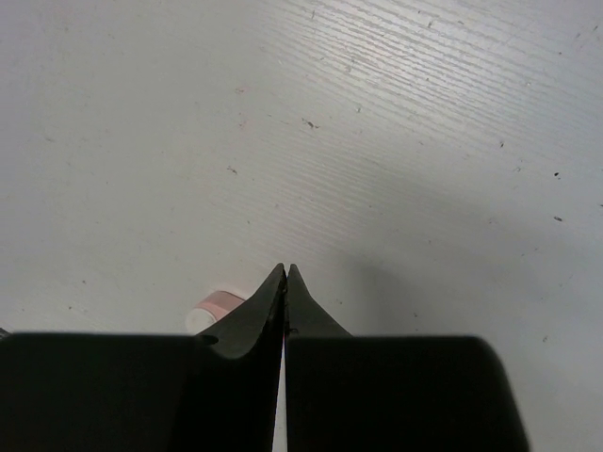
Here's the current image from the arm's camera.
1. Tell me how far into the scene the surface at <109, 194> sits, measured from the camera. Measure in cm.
28.6 cm
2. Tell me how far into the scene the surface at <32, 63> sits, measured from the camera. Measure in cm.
27.7 cm
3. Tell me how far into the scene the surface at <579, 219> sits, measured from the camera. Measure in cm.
19.9 cm
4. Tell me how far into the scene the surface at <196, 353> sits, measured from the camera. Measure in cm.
3.4 cm
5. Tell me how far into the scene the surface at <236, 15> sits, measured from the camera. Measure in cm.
22.5 cm
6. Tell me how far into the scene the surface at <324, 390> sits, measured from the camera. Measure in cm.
3.1 cm
